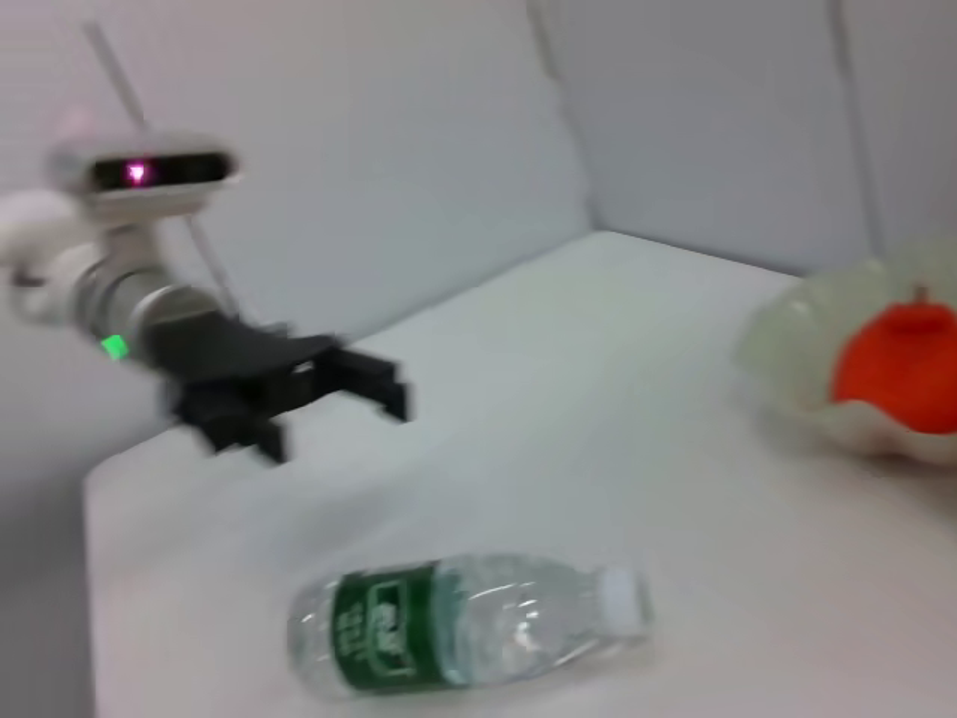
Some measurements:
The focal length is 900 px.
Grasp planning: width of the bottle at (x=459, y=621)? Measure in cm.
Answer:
Best guess: 6 cm.
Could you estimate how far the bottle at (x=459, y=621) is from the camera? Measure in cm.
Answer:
The camera is 42 cm from the bottle at (x=459, y=621).
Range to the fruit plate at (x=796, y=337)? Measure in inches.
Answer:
Roughly 23 in from the viewpoint.
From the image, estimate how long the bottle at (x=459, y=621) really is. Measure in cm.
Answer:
Roughly 18 cm at its longest.
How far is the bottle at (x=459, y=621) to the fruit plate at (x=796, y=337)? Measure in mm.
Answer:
301 mm
